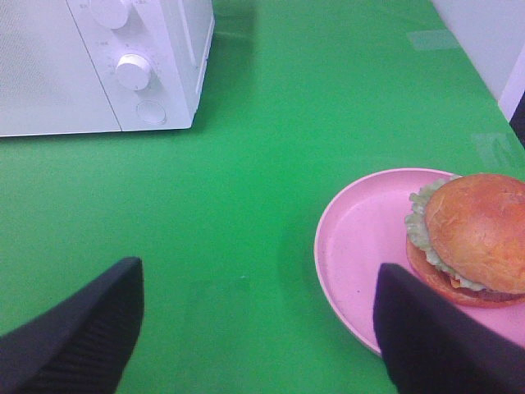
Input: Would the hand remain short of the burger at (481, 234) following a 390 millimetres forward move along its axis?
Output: No
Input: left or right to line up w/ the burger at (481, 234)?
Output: I'm going with right.
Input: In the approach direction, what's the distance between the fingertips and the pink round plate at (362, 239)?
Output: Approx. 256 millimetres.
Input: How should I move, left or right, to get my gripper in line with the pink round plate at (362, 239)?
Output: Confirmed: right.
